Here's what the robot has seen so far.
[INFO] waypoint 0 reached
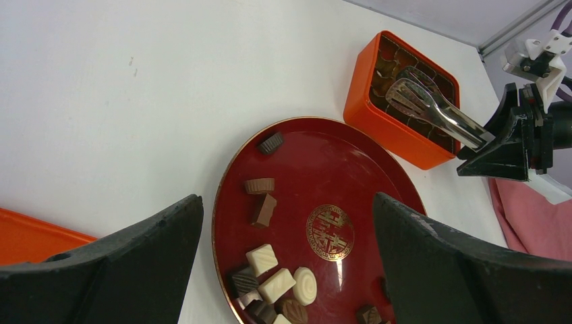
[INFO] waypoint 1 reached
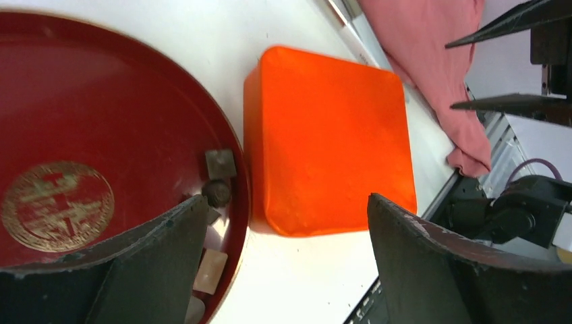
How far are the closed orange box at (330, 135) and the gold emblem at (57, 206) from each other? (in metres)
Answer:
It's about 0.243 m.
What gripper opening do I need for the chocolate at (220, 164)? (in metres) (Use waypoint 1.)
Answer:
That'd be about 0.026 m.
